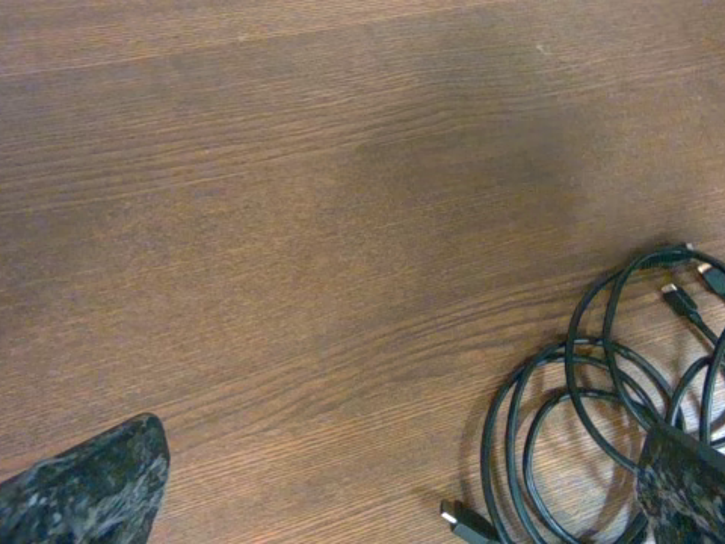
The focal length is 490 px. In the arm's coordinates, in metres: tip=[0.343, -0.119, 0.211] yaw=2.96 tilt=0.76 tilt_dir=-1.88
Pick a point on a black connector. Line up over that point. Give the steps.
Black connector: at (467, 520)
Going straight down, the gripper lands at: (366, 430)
Gap right in the picture: about 0.062 m
Gap up in the picture: about -0.051 m
Picture right, in the arm's axes = (cos(yaw), sin(yaw)) = (cos(2.96), sin(2.96)) = (-0.984, 0.181)
Picture up, in the arm's axes = (-sin(yaw), cos(yaw)) = (-0.181, -0.984)
Move = gap right * picture right + gap up * picture up = 0.062 * (-0.984, 0.181) + (-0.051) * (-0.181, -0.984) = (-0.052, 0.061) m
Goal = tip + move = (0.343, -0.119) + (-0.052, 0.061) = (0.291, -0.058) m
Distance to move = sqrt((-0.052)^2 + 0.061^2) = 0.080 m
Lined up before the move (within 0.02 m)? 0.080 >= 0.02, so no
